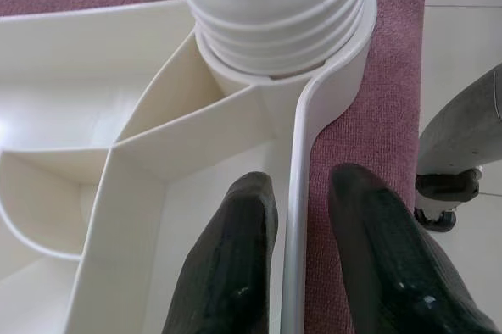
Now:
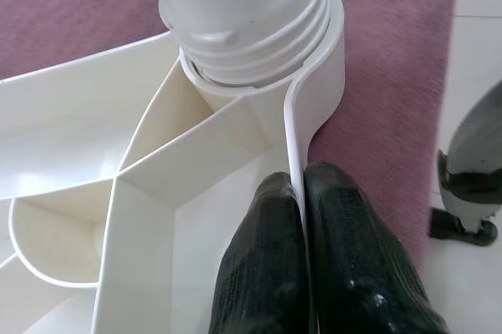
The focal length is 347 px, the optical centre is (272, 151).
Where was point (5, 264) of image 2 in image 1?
out of view
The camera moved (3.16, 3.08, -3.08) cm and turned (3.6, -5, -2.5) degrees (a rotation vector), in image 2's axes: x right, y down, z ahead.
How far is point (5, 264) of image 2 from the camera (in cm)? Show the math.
Same point in image 1: out of view, so can't triangulate
Estimated depth ≈ 13.7 cm
